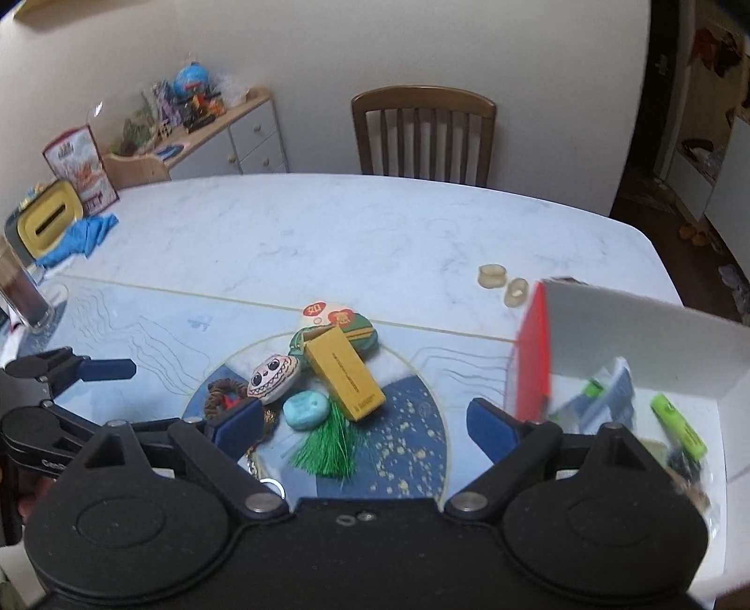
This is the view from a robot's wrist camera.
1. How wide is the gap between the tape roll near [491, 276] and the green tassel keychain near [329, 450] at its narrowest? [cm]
20.8 centimetres
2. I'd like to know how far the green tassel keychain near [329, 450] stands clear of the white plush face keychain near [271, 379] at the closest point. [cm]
3.2 centimetres
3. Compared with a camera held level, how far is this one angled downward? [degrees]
48 degrees
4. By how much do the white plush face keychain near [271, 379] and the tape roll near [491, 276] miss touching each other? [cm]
21.5 centimetres
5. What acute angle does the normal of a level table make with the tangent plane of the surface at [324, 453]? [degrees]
75 degrees
